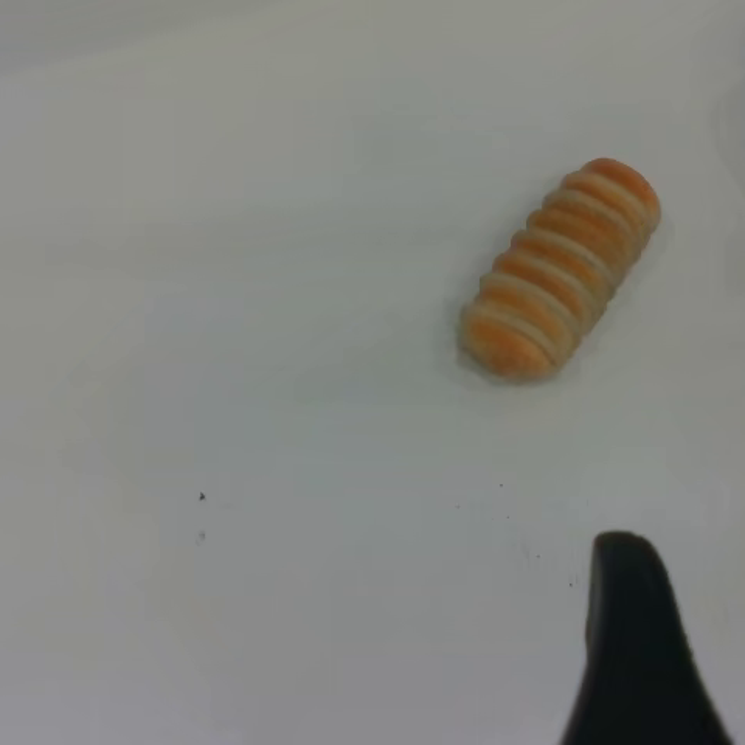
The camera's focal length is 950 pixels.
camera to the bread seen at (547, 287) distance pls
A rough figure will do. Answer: 50 cm
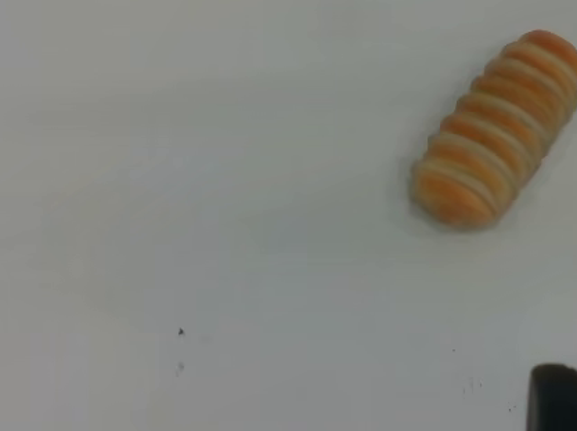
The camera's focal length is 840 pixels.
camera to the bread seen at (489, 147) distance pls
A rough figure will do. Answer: 50 cm
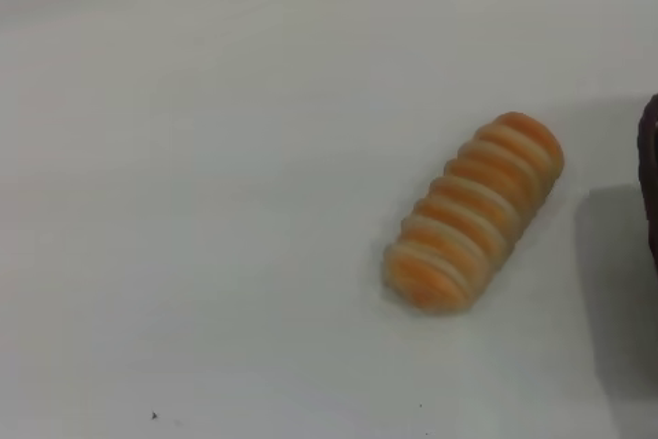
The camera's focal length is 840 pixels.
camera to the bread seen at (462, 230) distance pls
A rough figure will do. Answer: 50 cm
